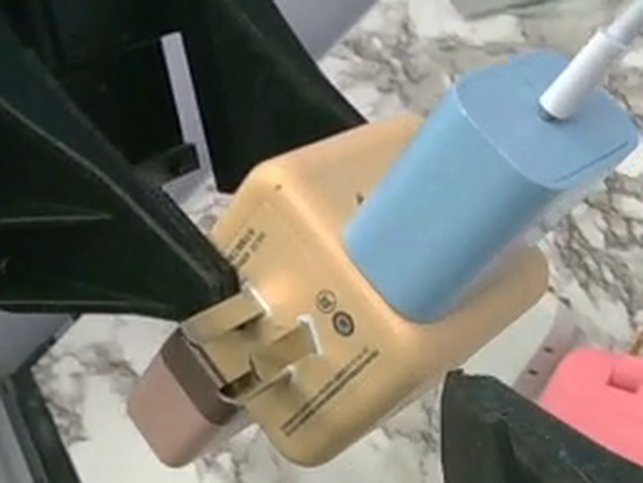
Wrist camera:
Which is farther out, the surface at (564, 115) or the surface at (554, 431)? the surface at (564, 115)
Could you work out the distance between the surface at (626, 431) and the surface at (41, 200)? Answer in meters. approximately 0.277 m
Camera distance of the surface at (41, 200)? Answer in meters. approximately 0.234 m
